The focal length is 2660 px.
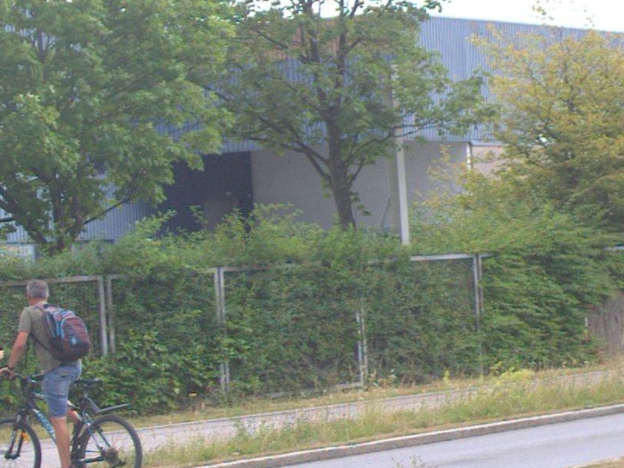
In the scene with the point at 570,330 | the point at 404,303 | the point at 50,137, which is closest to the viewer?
the point at 50,137

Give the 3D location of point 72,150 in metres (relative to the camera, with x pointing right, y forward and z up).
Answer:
(-2.87, 31.85, 1.00)

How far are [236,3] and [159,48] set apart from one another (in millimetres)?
1290

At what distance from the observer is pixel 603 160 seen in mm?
41095

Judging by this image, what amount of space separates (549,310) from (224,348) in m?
7.18

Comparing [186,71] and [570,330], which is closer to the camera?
[186,71]

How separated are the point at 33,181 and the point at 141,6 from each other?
259 cm

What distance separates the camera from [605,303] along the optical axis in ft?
131

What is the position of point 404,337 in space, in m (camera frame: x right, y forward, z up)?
(1.25, 36.12, -1.39)

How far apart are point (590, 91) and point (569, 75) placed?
4.31 feet

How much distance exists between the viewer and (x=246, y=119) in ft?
114

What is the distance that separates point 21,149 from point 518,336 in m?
9.28

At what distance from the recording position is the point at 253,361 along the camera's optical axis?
33375mm

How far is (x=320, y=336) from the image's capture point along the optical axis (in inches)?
1359

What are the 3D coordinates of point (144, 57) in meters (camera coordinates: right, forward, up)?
(-2.07, 32.81, 2.15)

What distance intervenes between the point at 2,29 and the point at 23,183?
8.23 ft

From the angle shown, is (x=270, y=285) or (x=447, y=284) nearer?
(x=270, y=285)

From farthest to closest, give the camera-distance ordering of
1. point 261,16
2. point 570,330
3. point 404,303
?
point 570,330 > point 404,303 > point 261,16

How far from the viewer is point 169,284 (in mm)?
32515

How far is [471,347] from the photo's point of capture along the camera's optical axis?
37.3 meters

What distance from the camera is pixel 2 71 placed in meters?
31.1

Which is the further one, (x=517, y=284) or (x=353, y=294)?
(x=517, y=284)

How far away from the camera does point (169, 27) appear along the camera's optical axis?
3283 centimetres
